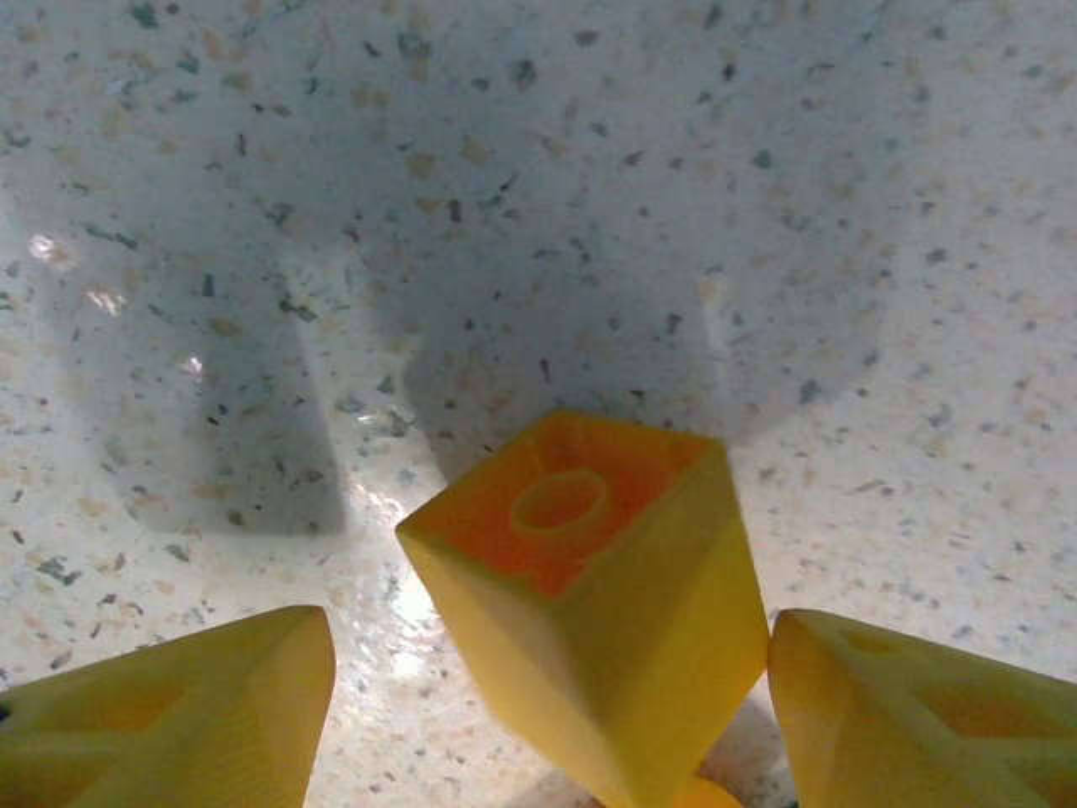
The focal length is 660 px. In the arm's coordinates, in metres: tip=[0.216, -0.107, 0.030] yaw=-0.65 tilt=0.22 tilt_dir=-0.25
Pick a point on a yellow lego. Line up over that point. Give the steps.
Yellow lego: pixel (589, 590)
Spot straight below the gripper: (547, 643)
Gap right in the image ≈ 0.001 m
Gap up in the image ≈ 0.020 m
Image right, in the arm's axes = (cos(yaw), sin(yaw)) = (cos(-0.65), sin(-0.65)) = (0.796, -0.605)
Image up, in the arm's axes = (-sin(yaw), cos(yaw)) = (0.605, 0.796)
Move = gap right × image right + gap up × image up = 0.001 × (0.796, -0.605) + 0.020 × (0.605, 0.796) = (0.013, 0.015) m
Goal = tip + move = (0.216, -0.107) + (0.013, 0.015) = (0.229, -0.092) m
Length of the move = √(0.013² + 0.015²) = 0.01985 m
Lined up to begin with (within 0.02 m)? 0.01985 < 0.02, so yes
